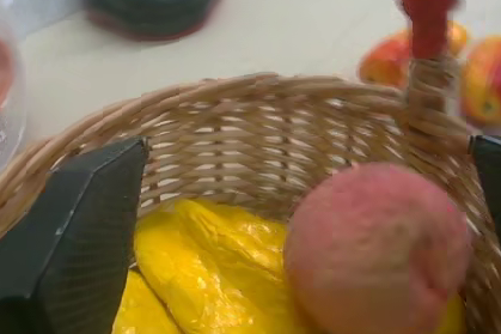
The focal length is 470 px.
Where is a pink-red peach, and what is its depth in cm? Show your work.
Location: (377, 256)
Endpoints: (295, 210), (449, 300)
Apparent span = √((449 − 295)² + (300 − 210)²) = 178 px
Physical span ≈ 6.2 cm
Depth = focal length × physical span ÷ apparent span = 470 × 6.2 ÷ 178 = 16.4 cm
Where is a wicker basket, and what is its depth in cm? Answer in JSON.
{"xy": [232, 117], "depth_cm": 23.2}
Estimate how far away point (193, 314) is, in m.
0.191
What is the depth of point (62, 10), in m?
0.665
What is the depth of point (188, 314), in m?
0.191
